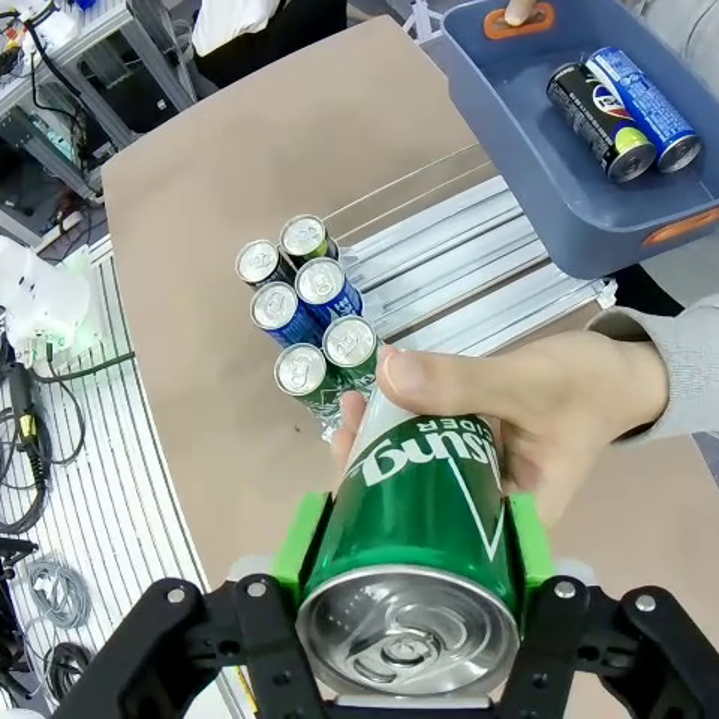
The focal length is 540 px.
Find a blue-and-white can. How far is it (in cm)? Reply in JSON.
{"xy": [328, 295], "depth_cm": 52.2}
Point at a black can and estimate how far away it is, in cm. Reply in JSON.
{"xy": [592, 108], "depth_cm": 40.8}
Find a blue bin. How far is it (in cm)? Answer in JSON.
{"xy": [598, 225], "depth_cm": 33.0}
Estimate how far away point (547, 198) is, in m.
0.36
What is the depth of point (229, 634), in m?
0.10
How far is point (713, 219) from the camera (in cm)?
36.9
